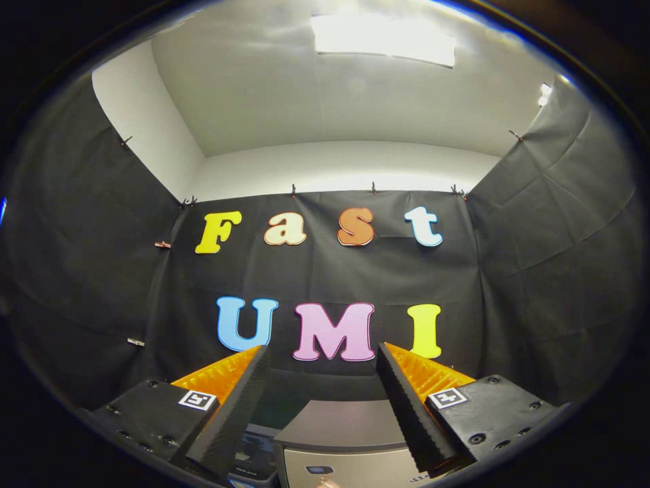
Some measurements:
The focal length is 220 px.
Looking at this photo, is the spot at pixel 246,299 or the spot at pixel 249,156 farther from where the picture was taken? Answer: the spot at pixel 249,156
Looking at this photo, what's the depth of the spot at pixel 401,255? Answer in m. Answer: about 1.07 metres
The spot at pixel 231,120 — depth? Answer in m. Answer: about 1.99 metres
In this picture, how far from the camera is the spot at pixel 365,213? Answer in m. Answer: about 1.26 metres
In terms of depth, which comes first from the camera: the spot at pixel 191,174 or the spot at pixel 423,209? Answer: the spot at pixel 423,209
